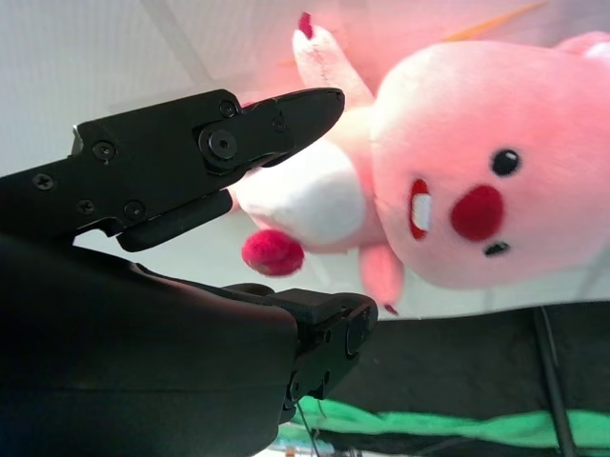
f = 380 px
(1) in the picture how much farther away the spot at (132, 71) is than the spot at (201, 190)
Tell me briefly.
Solution: The spot at (132, 71) sits deeper in the scene than the spot at (201, 190), by 4.7 inches.
(2) in the picture how much farther away the spot at (148, 22) is than the spot at (196, 375)
Tell me briefly.
Solution: The spot at (148, 22) sits deeper in the scene than the spot at (196, 375), by 4.4 inches.
(3) in the picture how much farther away the spot at (213, 227) is than the spot at (489, 18)
Tell me briefly.
Solution: The spot at (213, 227) sits deeper in the scene than the spot at (489, 18), by 6.4 inches.
(4) is the spot at (381, 29) closer than 4 inches to the camera
Solution: no
(5) Distance from the spot at (148, 22) to the spot at (132, 71)? Tell me briefly.
Solution: The 3D distance between the spot at (132, 71) and the spot at (148, 22) comes to 1.3 inches.
